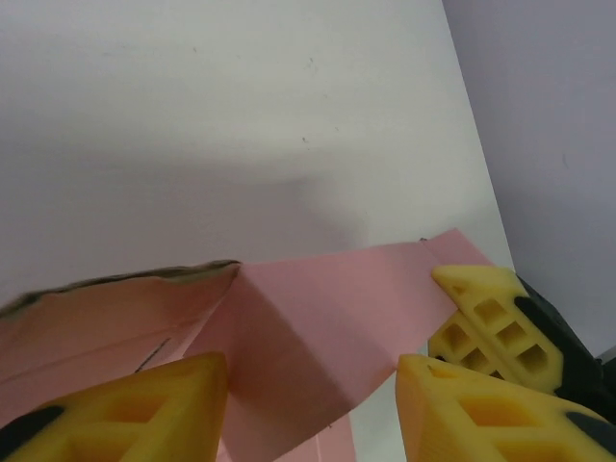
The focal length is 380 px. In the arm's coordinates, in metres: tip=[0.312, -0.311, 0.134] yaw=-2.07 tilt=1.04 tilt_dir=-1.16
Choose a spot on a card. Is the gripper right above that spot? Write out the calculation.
Card: at (317, 318)
Spot straight below the gripper: (312, 370)
Offset right in the picture ≈ 0.000 m
Offset up in the picture ≈ 0.013 m
Picture right, in the arm's axes = (cos(yaw), sin(yaw)) = (cos(-2.07), sin(-2.07)) = (-0.479, -0.878)
Picture up, in the arm's axes = (-sin(yaw), cos(yaw)) = (0.878, -0.479)
Move = offset right · picture right + offset up · picture up = 0.000 · (-0.479, -0.878) + 0.013 · (0.878, -0.479) = (0.011, -0.006) m
Target = tip + move = (0.312, -0.311) + (0.011, -0.006) = (0.323, -0.317) m
Distance to move = √(0.011² + (-0.006)²) = 0.013 m
Lined up (within 0.02 m)? 0.013 < 0.02, so yes
